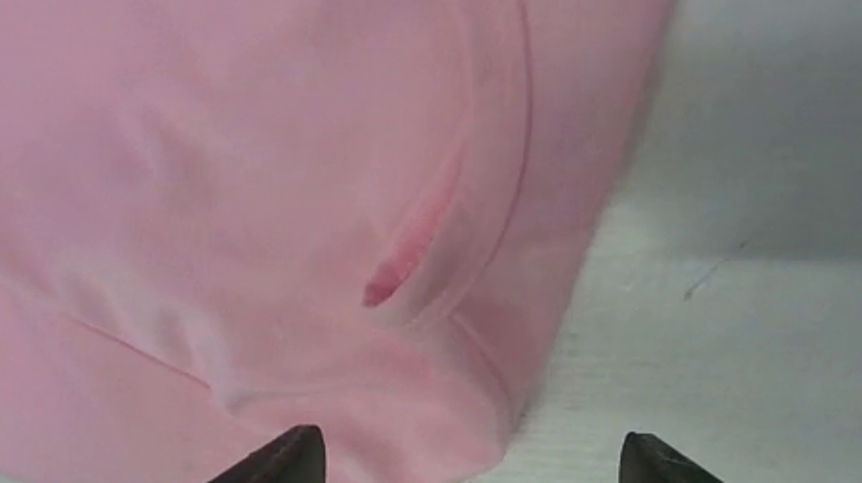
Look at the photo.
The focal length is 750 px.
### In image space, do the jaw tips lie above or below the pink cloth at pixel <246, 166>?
below

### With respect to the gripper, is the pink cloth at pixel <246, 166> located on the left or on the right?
left

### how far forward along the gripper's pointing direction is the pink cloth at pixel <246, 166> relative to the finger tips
86 millimetres

